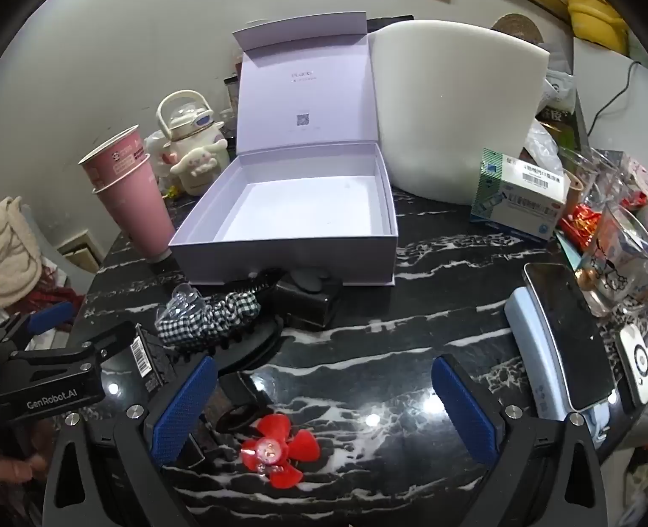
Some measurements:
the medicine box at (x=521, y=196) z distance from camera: 23 centimeters
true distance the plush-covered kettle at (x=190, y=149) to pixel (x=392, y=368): 40 centimeters
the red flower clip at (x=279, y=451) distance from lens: 12 centimeters
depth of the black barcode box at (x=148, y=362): 15 centimeters
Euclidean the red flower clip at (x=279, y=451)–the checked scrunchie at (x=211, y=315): 11 centimeters
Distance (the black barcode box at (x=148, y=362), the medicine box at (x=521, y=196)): 40 centimeters
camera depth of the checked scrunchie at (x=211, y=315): 19 centimeters
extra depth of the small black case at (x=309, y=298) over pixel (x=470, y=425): 13 centimeters
